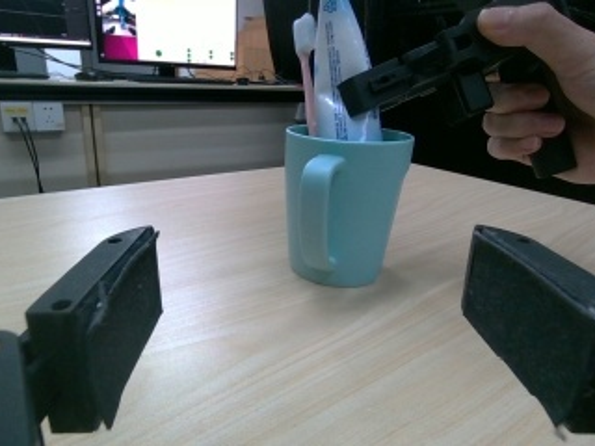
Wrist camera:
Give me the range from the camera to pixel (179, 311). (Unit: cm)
23.7 centimeters
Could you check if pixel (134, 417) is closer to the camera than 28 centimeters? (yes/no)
Yes
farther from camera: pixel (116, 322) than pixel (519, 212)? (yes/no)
No
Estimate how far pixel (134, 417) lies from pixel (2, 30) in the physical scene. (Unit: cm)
168.2 centimeters
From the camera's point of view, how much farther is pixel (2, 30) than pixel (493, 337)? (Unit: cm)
123.7 centimeters
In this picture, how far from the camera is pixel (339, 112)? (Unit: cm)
26.6 centimeters
